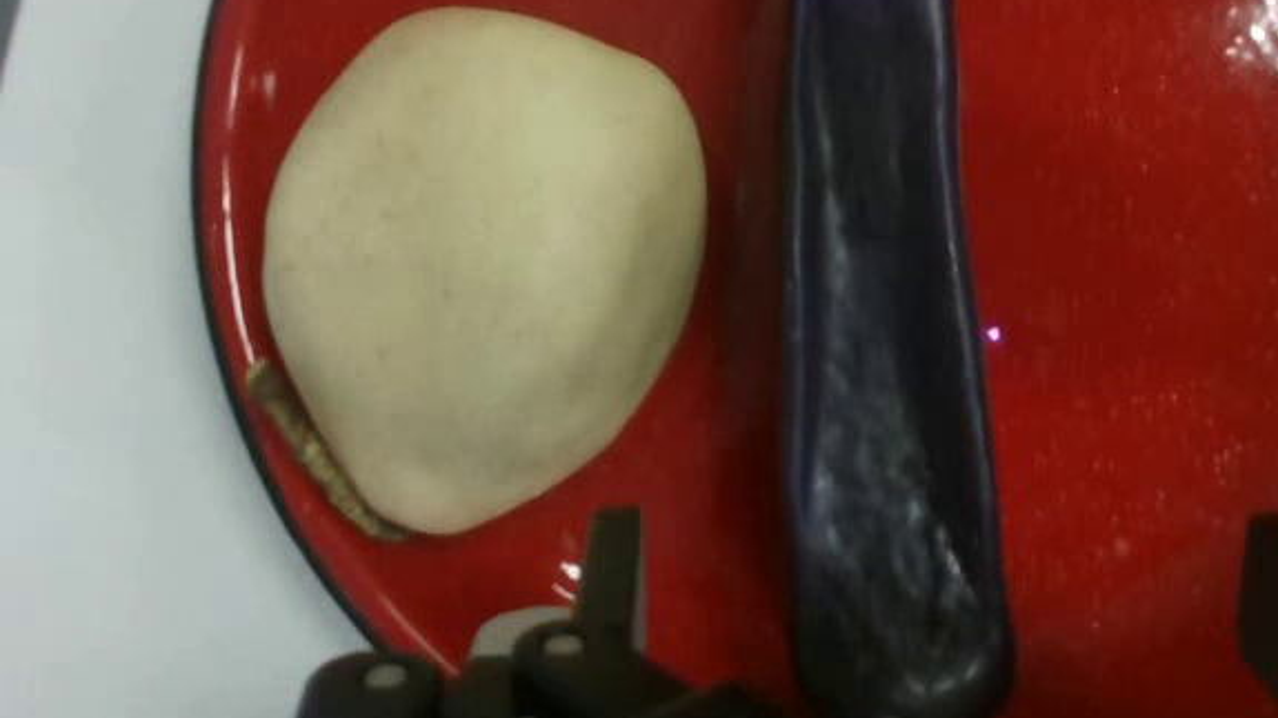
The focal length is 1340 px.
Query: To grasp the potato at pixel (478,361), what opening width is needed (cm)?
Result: Around 7 cm across.
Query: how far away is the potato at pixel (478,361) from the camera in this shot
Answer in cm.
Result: Estimated at 21 cm.
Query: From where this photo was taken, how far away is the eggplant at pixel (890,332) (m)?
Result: 0.22 m or so.
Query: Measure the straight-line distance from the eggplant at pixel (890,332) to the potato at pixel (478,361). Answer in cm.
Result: About 7 cm apart.
